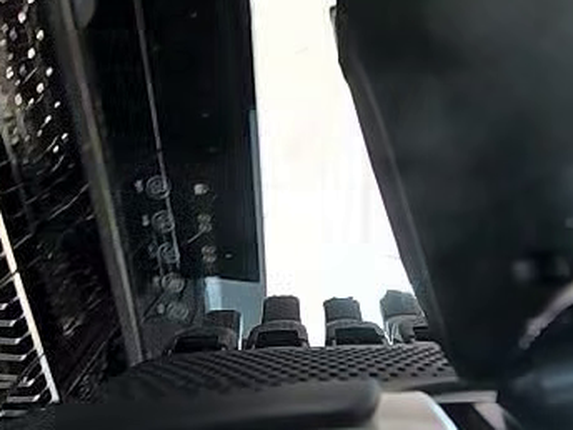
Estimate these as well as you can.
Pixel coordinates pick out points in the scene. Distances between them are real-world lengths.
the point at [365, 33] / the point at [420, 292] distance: 3.3 centimetres
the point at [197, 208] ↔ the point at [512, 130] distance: 28.6 centimetres
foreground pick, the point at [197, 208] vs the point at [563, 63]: The point at [563, 63]
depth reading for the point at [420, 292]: 6.0 centimetres
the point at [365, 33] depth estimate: 6.4 centimetres
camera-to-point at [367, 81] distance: 6.4 centimetres
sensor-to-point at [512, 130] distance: 5.3 centimetres
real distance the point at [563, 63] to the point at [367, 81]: 2.3 centimetres
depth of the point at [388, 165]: 6.2 centimetres
